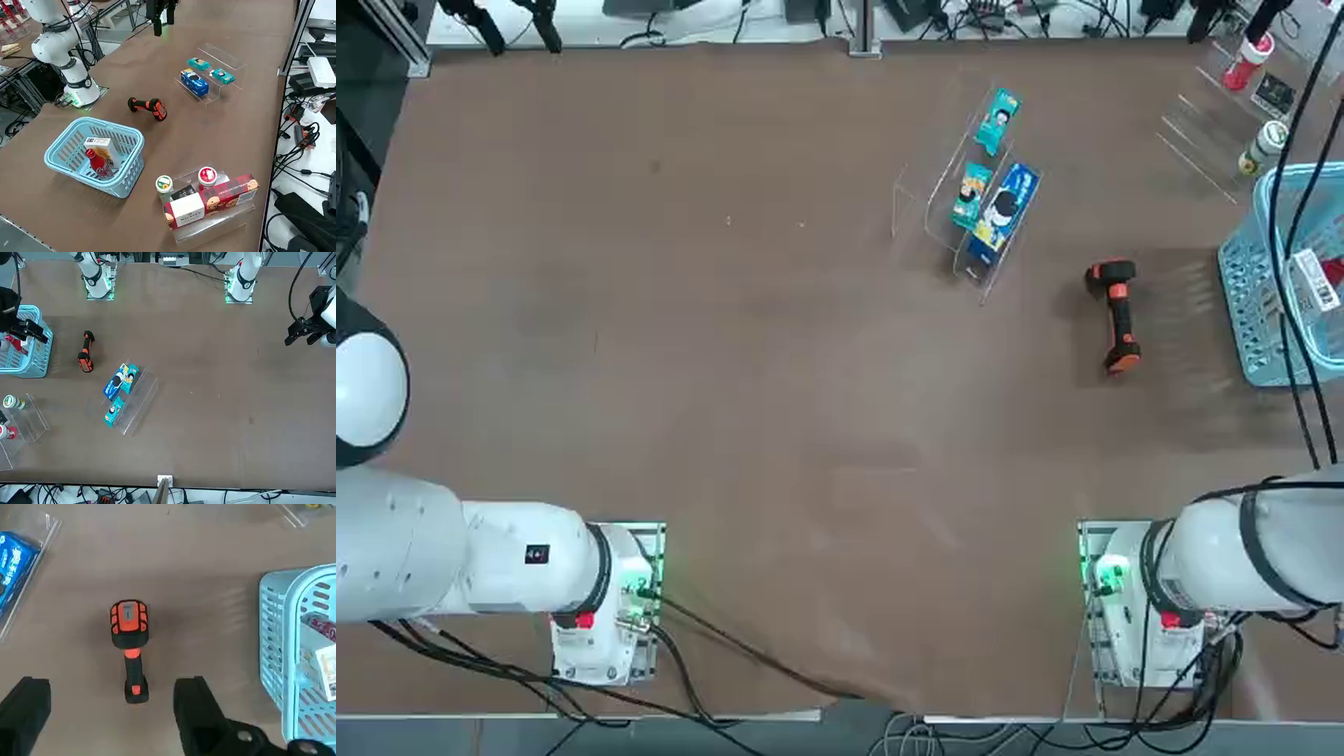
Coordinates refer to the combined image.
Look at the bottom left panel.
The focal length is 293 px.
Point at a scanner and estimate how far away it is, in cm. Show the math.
Location: (131, 644)
Edge pixels: (128, 599), (133, 703)
Size in pixels = √((133 − 128)² + (703 − 599)²) = 104 px
Actual size ≈ 20.2 cm
Depth = focal length × actual size / size in pixels = 293 × 20.2 / 104 = 56.9 cm
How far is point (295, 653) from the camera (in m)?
0.430
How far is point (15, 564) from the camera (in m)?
0.488
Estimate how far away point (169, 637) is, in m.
0.611
